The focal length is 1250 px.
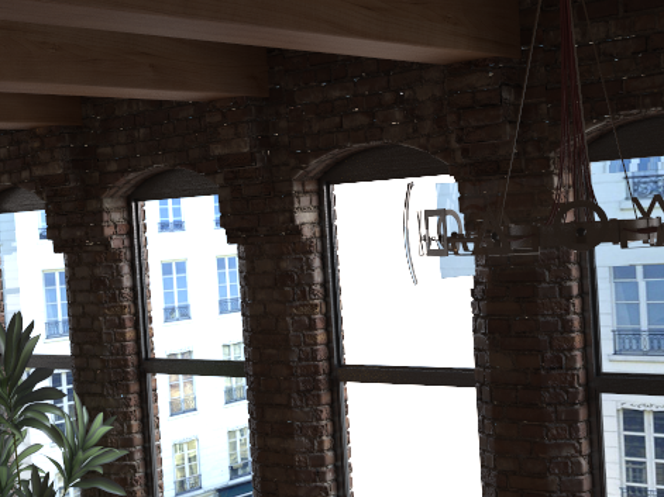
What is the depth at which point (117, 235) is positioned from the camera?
725 cm

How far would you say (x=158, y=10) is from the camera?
12.3 feet

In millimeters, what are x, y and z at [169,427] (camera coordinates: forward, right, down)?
(7218, -938, 1036)

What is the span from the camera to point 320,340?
6.35m

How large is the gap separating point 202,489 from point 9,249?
2207mm

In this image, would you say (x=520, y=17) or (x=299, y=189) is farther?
(x=299, y=189)

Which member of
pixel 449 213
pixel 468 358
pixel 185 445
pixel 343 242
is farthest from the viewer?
pixel 185 445

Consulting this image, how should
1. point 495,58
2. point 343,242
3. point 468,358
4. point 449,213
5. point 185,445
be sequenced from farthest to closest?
point 185,445
point 343,242
point 468,358
point 495,58
point 449,213

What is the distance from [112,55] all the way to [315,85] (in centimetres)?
106

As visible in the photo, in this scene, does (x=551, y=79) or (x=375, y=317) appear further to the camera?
(x=375, y=317)

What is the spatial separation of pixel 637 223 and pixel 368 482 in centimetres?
400

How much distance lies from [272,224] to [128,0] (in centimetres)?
275

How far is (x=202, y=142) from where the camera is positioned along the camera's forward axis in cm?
662

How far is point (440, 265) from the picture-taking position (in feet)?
8.88

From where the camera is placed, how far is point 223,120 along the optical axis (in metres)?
6.26

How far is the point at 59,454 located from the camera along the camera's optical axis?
789cm

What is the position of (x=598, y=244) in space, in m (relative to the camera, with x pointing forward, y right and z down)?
(2.51, 0.54, -0.01)

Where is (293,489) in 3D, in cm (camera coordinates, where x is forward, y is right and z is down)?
(639, -19, 124)

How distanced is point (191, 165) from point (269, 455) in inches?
62.8

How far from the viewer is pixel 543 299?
541cm

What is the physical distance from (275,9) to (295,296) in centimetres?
243

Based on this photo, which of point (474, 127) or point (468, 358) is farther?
point (468, 358)

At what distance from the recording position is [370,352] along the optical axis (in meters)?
6.27
